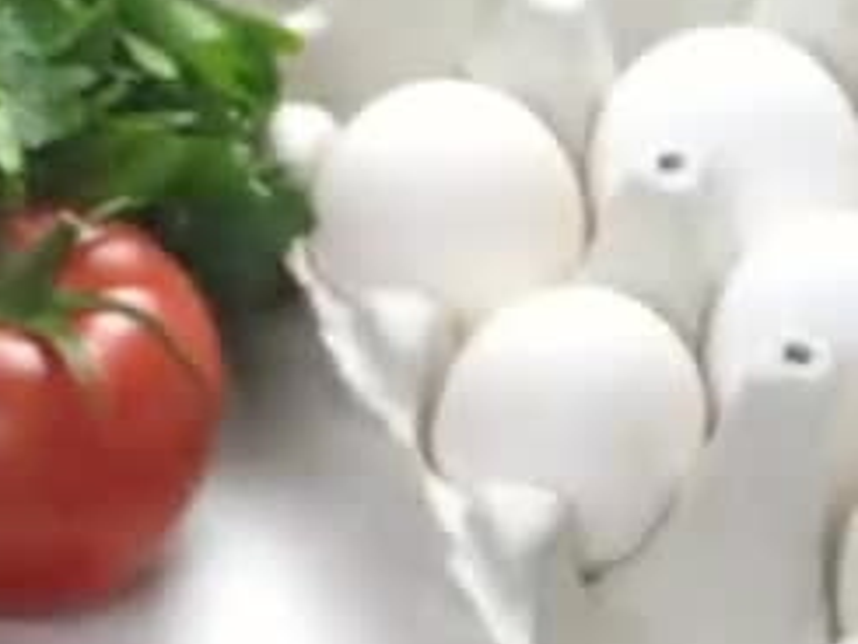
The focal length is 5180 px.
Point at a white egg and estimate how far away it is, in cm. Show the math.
Position in the image: (576, 414)
Opposite edges: (467, 348), (684, 477)
Span in the image = √((684 - 467)² + (477 - 348)²) = 252 px
Actual span ≈ 4.6 cm
Depth = focal length · actual span / span in the image = 5180 · 4.6 / 252 = 94.6 cm
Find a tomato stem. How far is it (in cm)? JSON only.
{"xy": [47, 299], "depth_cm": 93.2}
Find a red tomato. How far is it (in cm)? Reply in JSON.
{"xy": [12, 411], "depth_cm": 92.7}
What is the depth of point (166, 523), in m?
0.95
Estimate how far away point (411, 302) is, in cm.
95.0
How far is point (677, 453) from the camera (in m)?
0.94
